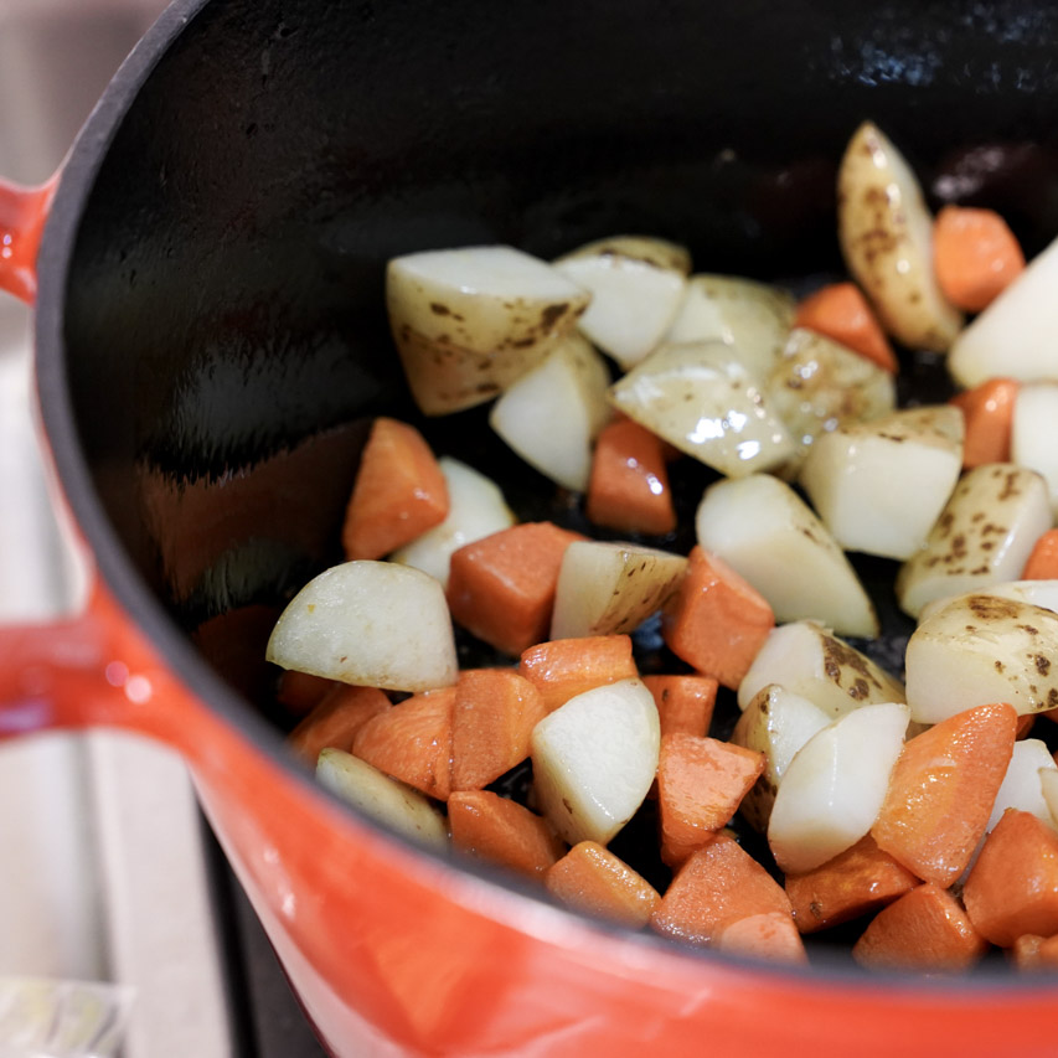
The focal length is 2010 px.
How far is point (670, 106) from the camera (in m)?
0.43
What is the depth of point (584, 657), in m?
0.37
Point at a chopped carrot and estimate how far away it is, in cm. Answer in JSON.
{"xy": [945, 791], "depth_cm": 33.5}
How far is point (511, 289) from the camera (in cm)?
40.5
